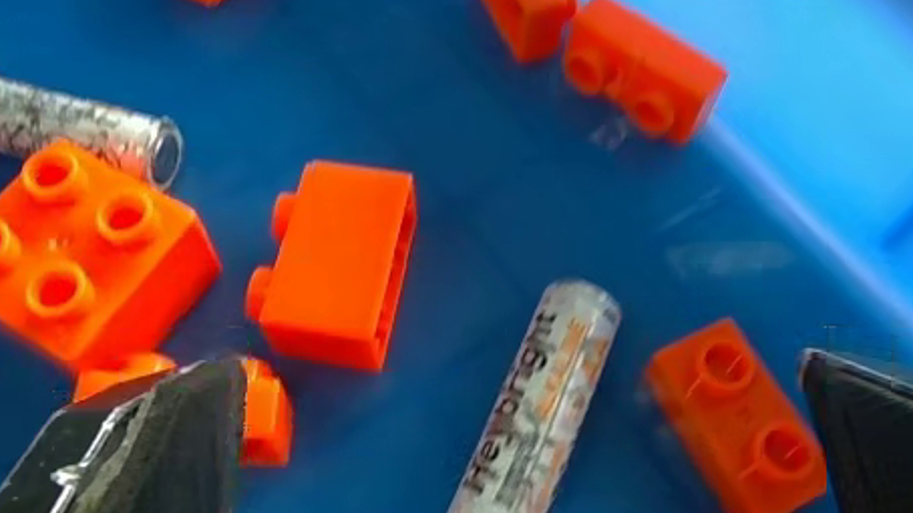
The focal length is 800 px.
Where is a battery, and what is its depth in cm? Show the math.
Pixel: (501, 505)
Edge pixels: (493, 410), (572, 445)
Apparent size = sqrt((572 - 493)^2 + (445 - 410)^2) = 86 px
Physical size: about 1.3 cm
Depth = focal length * physical size / apparent size = 800 * 1.3 / 86 = 12.1 cm
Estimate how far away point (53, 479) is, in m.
0.065
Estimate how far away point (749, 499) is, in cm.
11.9
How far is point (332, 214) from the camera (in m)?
0.130
